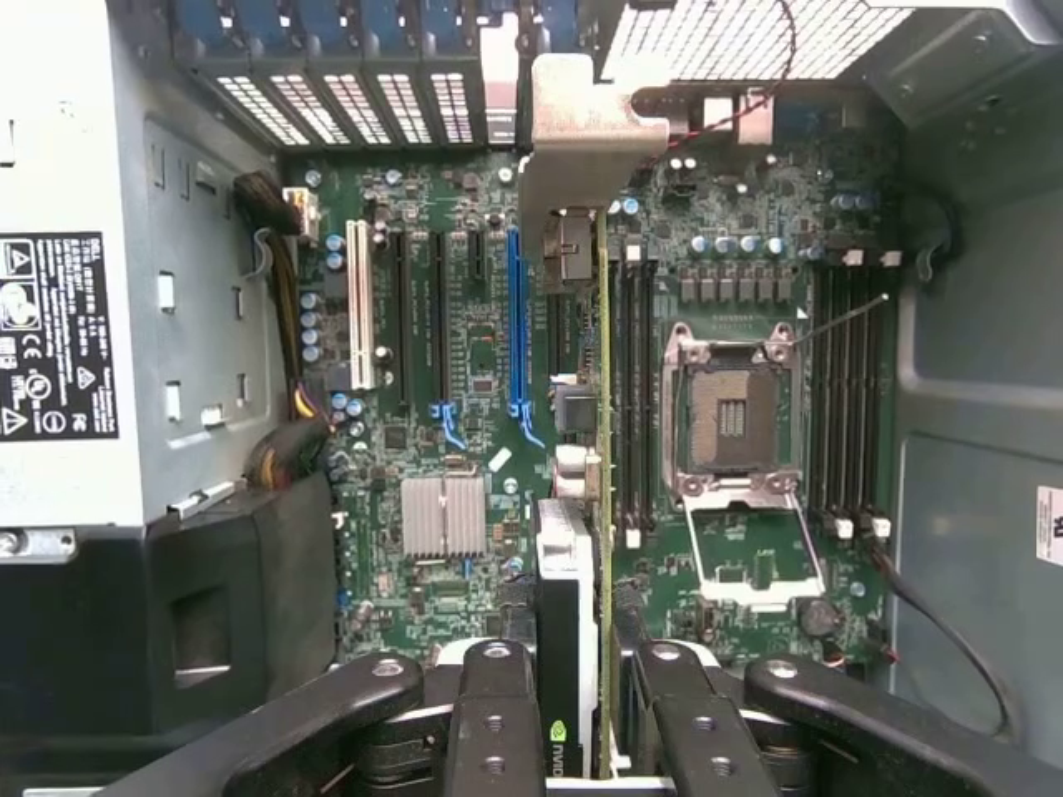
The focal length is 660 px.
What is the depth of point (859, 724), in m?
0.086
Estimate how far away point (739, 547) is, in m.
0.364
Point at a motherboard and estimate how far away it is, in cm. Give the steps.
Pixel: (455, 369)
Edges: (311, 386), (891, 386)
Apparent span = 891 - 311 = 580 px
Real span ~ 31.2 cm
Distance from the camera = focal length * real span / apparent span = 660 * 31.2 / 580 = 35.5 cm
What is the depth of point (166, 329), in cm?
22.6
